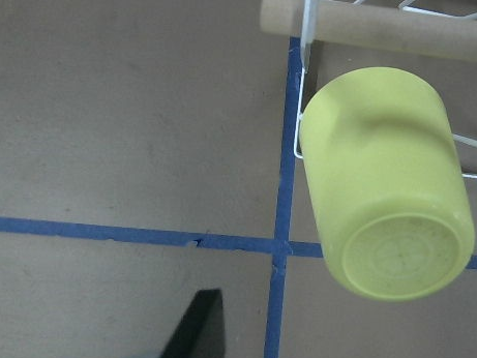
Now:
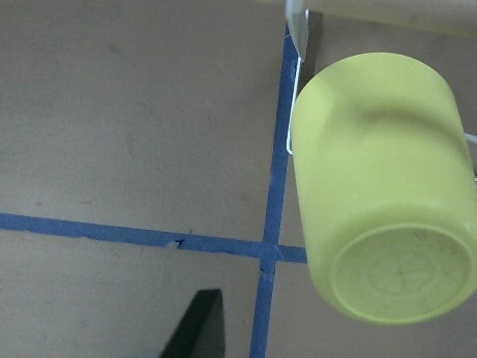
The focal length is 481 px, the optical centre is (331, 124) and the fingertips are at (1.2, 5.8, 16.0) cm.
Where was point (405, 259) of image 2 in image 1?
[403, 243]
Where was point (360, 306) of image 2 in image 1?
[367, 285]
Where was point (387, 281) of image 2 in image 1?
[389, 263]
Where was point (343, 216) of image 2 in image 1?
[350, 209]
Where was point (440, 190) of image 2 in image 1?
[432, 185]
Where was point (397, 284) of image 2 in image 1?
[398, 265]
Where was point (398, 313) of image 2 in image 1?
[399, 290]
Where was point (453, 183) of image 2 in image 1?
[443, 179]
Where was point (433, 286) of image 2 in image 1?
[428, 265]
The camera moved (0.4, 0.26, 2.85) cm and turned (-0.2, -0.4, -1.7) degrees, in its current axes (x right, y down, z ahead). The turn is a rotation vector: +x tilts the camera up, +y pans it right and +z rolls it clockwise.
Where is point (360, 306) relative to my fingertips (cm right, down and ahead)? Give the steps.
Match in image 1: (367, 285)
Lens distortion: small
With the camera's turn undone = (367, 285) rotated by (0.2, 0.4, 1.7) degrees = (366, 284)
Disparity in y = 284 - 306 = -22 px
Pixels from centre = 284 - 124 = 160 px
Depth = (focal length * move down - pixels from centre * move ahead) / disparity = (481 * 0.26 - 160 * 2.85) / (-22) = (125.06 - 456) / (-22) = -330.94 / (-22) = 15.0 cm
Right of the camera = (x - centre x) * depth / focal length = (360 - 331) * 15.0 / 481 = 0.9 cm
Down from the camera = (y - centre y) * depth / focal length = (306 - 124) * 15.0 / 481 = 5.7 cm
From the fingertips = (right, down, depth) - fingertips = (0.9, 5.7, 15.0) - (1.2, 5.8, 16.0) = (-0.3, -0.1, -1.0) cm
If I closed now, would that point be between the fingertips? yes
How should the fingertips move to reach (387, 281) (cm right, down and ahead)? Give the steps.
Match in image 1: (389, 263)
Lens distortion: small
With the camera's turn undone = (389, 263) rotated by (0.2, 0.4, 1.7) degrees = (388, 263)
Disparity in y = 263 - 281 = -18 px
Pixels from centre = 263 - 124 = 139 px
Depth = (focal length * move down - pixels from centre * move ahead) / disparity = (481 * 0.26 - 139 * 2.85) / (-18) = (125.06 - 396.15) / (-18) = -271.09 / (-18) = 15.1 cm
Right of the camera = (x - centre x) * depth / focal length = (387 - 331) * 15.1 / 481 = 1.8 cm
Down from the camera = (y - centre y) * depth / focal length = (281 - 124) * 15.1 / 481 = 4.9 cm
From the fingertips = (right, down, depth) - fingertips = (1.8, 4.9, 15.1) - (1.2, 5.8, 16.0) = (0.6, -0.9, -0.9) cm
If I closed now, would that point be between the fingertips? yes
